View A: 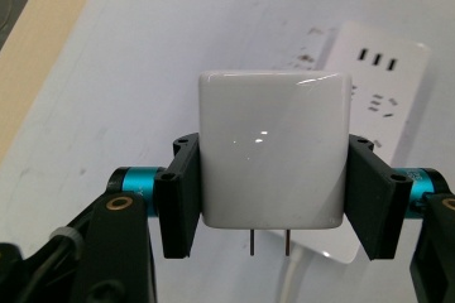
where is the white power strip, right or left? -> right
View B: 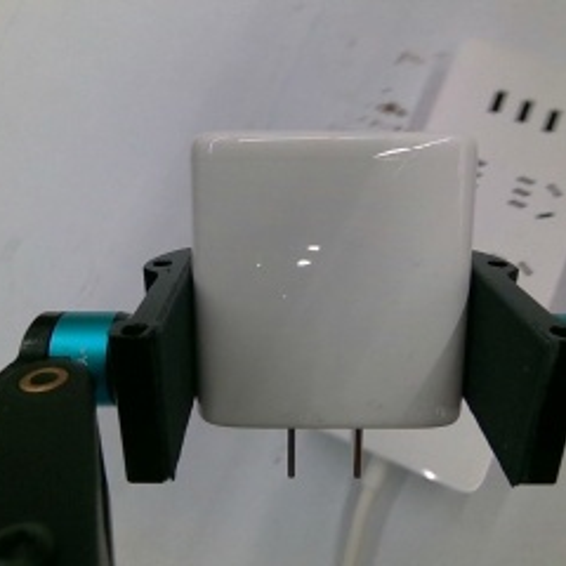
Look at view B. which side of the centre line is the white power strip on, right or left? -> right
